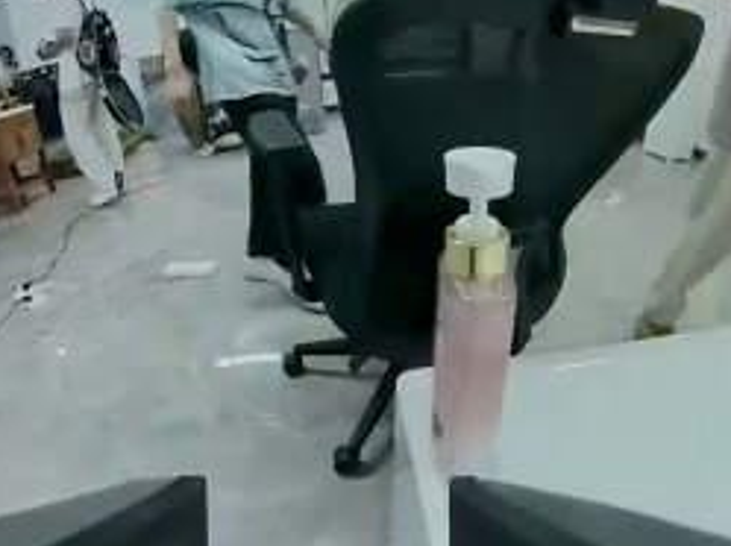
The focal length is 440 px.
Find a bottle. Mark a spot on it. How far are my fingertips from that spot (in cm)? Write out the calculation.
Where the fingertips would meet: pixel (294, 484), depth ≈ 10.7 cm
Bottle: pixel (474, 312), depth ≈ 24.3 cm
Ahead = object depth - fingertip depth = 24.3 - 10.7 = 13.6 cm
Right of the fingertips ≈ 9.3 cm
Down from the fingertips ≈ -3.2 cm
Straight-line distance = √(ahead² + right² + down²) = √(13.6² + 9.3² + (-3.2)²) = 16.8 cm
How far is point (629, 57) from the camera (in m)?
0.410
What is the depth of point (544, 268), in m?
0.724
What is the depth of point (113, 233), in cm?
238.6
